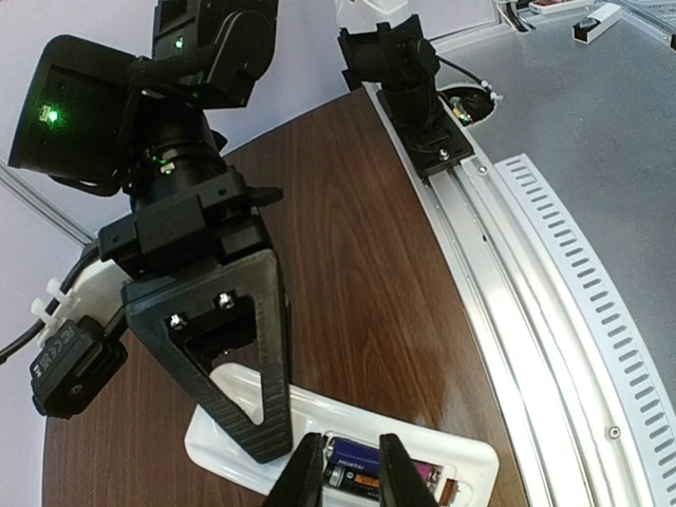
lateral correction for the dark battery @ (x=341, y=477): 0.3 cm left
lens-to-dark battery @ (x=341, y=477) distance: 12.0 cm
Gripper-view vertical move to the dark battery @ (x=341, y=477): Down
